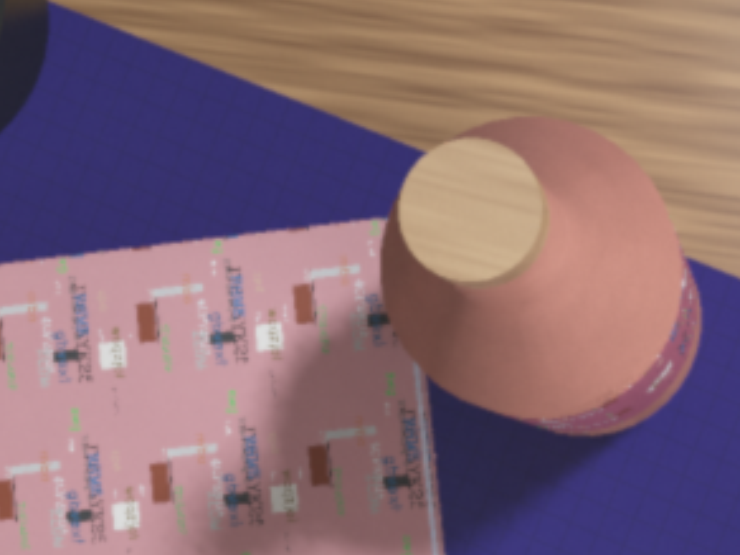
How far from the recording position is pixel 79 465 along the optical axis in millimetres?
797

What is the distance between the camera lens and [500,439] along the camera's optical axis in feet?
2.631

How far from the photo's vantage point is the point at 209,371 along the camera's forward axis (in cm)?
79.3

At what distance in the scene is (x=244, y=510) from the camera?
0.787 meters

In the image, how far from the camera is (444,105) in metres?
0.817

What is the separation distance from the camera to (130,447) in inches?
31.30

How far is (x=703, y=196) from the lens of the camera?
800 mm

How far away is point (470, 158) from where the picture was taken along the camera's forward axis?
50.6 cm

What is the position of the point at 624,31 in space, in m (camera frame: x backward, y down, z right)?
(-0.809, -0.082, 0.085)

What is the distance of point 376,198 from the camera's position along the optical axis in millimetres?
816
